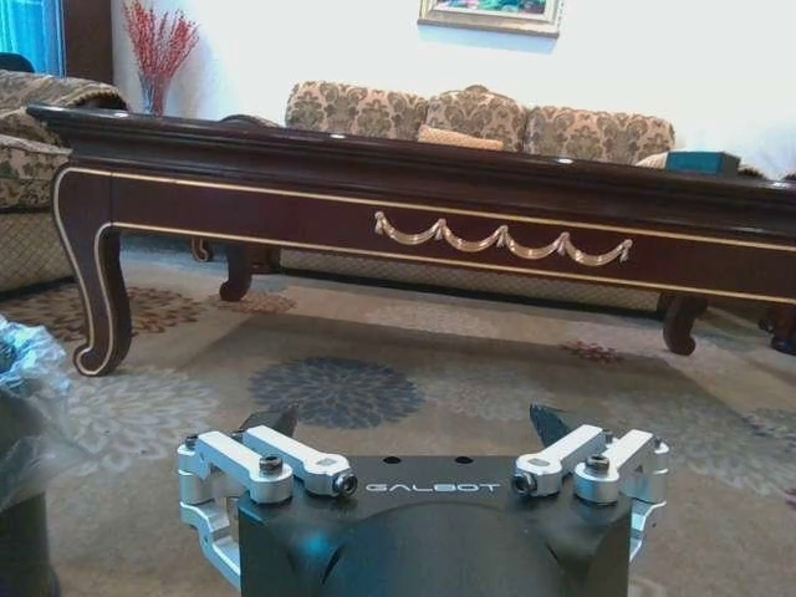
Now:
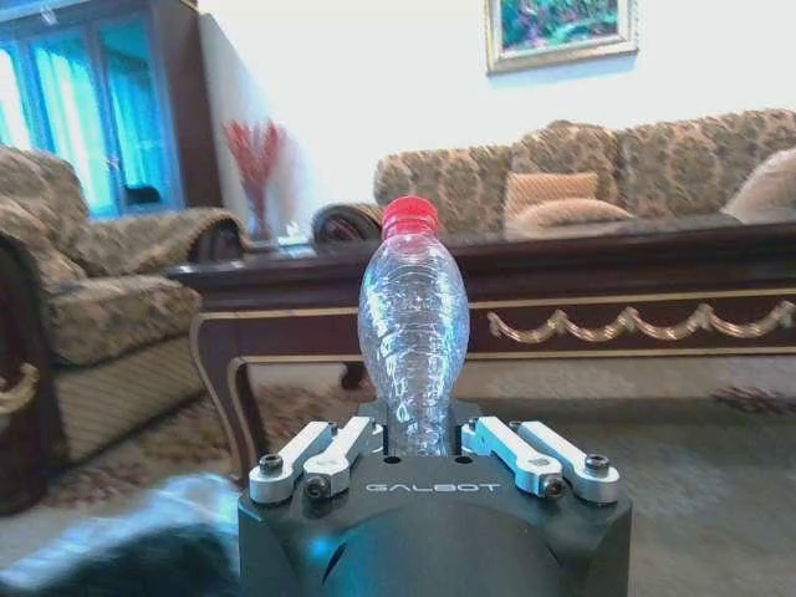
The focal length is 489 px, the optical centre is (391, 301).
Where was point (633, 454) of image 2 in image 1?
[486, 378]
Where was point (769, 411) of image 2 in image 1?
[601, 359]
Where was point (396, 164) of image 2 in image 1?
[312, 91]
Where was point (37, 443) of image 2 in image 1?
out of view
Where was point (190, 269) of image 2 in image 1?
[61, 109]
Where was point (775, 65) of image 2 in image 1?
[664, 80]
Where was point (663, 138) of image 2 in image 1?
[564, 122]
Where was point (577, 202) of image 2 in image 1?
hidden
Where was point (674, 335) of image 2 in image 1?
[534, 255]
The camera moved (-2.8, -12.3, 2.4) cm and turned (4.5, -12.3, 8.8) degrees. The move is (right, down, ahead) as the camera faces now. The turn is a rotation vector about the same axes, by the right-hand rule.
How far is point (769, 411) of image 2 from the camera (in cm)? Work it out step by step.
Match in image 1: (601, 359)
Lens distortion: small
Corrected for the turn = (601, 359) rotated by (-4.5, 12.3, -8.8) degrees = (754, 362)
Disparity in y = 362 - 411 = -49 px
Pixels from centre = 362 - 301 = 61 px
Depth = (focal length * move down - pixels from centre * move ahead) / disparity = (489 * (-12.3) - 61 * 2.4) / (-49) = (-6014.7 - 146.4) / (-49) = -6161.1 / (-49) = 125.7 cm
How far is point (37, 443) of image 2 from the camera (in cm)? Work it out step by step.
Match in image 1: out of view, so can't triangulate
Estimated depth ~ 109.9 cm
